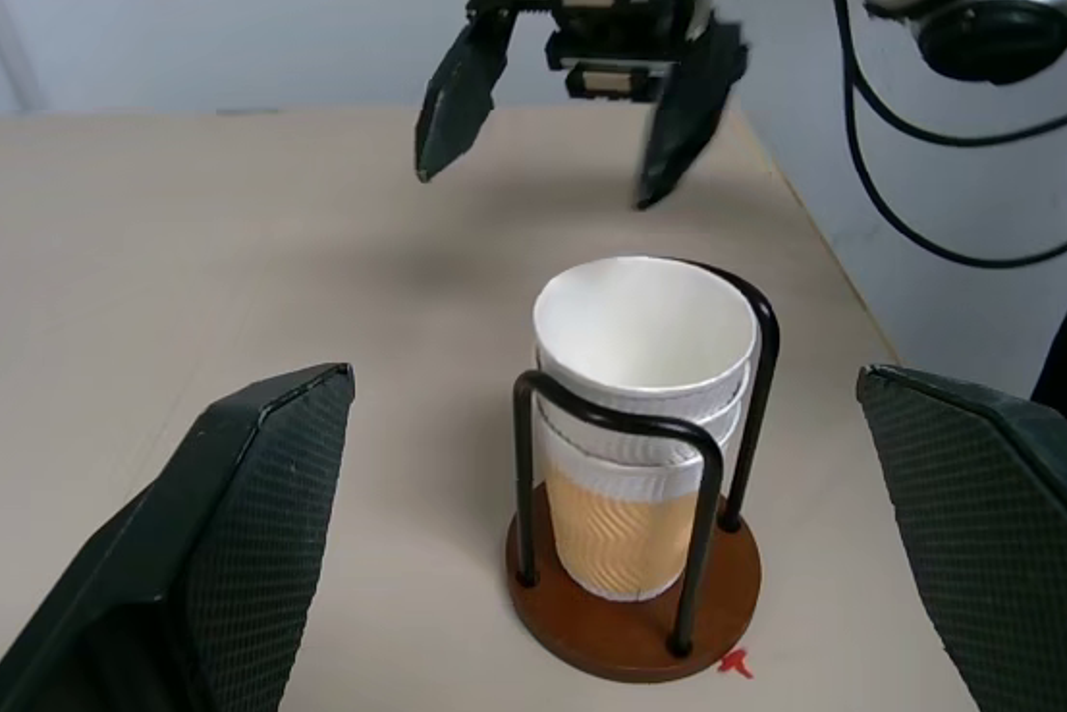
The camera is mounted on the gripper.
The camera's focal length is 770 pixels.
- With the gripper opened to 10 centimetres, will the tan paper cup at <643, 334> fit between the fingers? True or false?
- true
